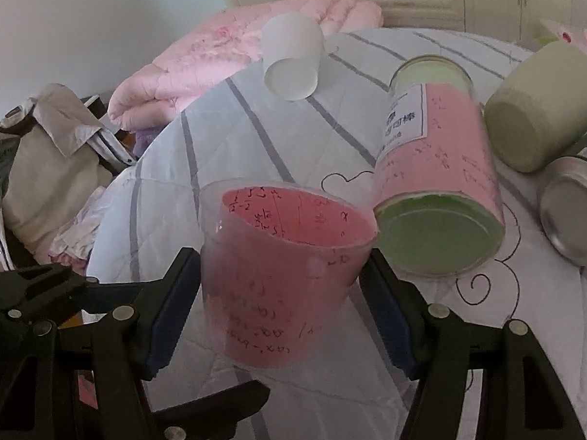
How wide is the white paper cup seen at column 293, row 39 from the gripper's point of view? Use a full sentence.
The breadth of the white paper cup seen at column 293, row 39 is about 5.8 cm.
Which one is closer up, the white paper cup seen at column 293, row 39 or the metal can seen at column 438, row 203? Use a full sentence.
In the comparison between the white paper cup seen at column 293, row 39 and the metal can seen at column 438, row 203, the closer to the camera is the metal can.
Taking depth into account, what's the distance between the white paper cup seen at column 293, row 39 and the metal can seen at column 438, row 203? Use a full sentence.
The 3D distance between the white paper cup seen at column 293, row 39 and the metal can seen at column 438, row 203 comes to 23.3 cm.
